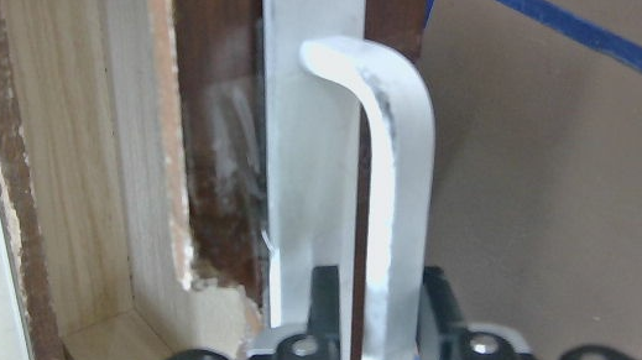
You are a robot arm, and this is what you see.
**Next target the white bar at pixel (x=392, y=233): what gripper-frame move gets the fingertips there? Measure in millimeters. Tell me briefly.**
2 mm right, 29 mm up and 30 mm back, gripper frame.

